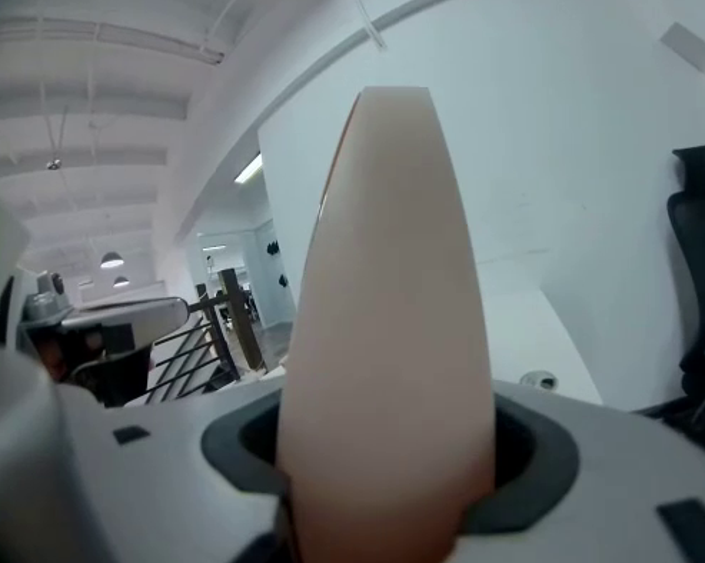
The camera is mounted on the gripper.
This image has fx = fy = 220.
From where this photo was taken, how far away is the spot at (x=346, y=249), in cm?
Around 9.1 cm.
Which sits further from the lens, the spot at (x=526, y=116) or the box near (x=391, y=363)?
The more distant is the spot at (x=526, y=116).
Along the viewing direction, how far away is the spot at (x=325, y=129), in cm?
It's roughly 101.9 cm from the lens.
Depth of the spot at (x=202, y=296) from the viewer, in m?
It's about 3.153 m away.
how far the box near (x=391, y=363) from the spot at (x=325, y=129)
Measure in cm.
Looks like 128.4 cm.
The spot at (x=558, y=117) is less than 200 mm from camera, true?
no
